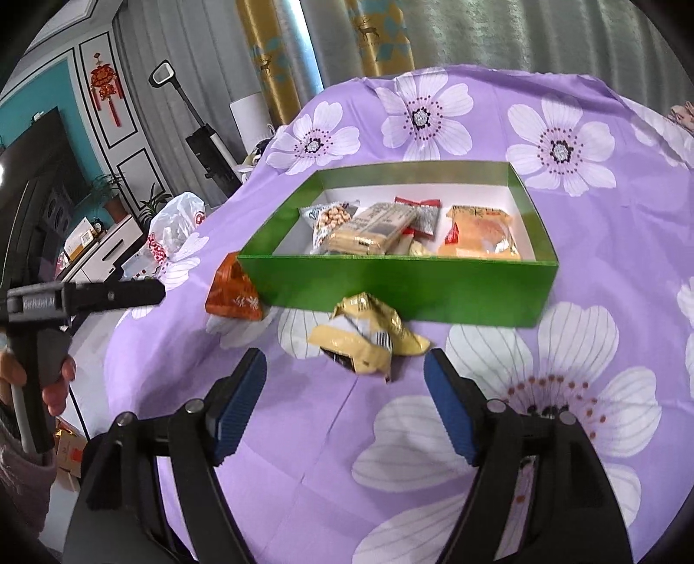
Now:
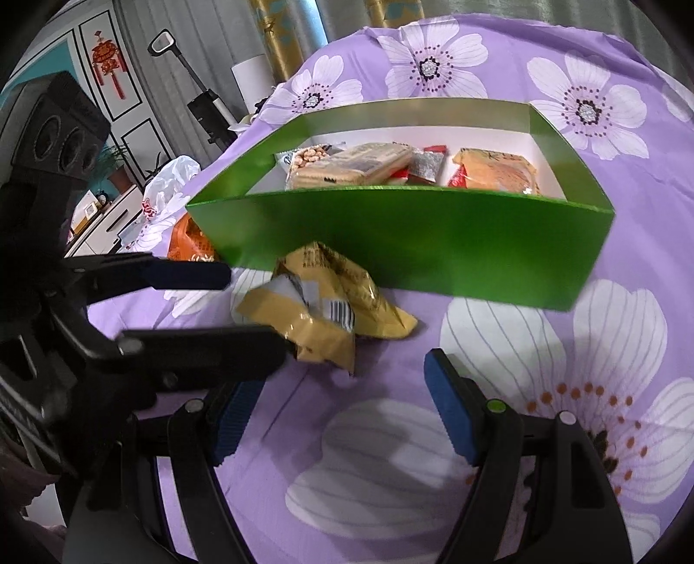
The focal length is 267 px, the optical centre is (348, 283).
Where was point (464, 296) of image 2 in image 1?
[459, 322]
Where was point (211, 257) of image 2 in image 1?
[255, 298]
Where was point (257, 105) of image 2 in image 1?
[258, 146]
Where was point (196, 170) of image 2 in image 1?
[201, 207]
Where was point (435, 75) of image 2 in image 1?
[426, 124]
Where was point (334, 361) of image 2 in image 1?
[383, 371]
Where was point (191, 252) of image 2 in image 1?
[236, 294]
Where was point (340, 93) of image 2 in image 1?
[339, 139]
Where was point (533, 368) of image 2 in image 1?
[510, 368]
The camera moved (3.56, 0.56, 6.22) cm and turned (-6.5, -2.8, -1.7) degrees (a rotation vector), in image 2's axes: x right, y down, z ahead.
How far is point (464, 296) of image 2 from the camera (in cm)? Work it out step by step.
Match in image 1: (459, 322)
Lens distortion: too large to triangulate
Depth ≈ 14.3 cm
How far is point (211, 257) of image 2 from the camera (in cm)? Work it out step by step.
Match in image 1: (255, 298)
Lens distortion: too large to triangulate
Depth ≈ 20.9 cm
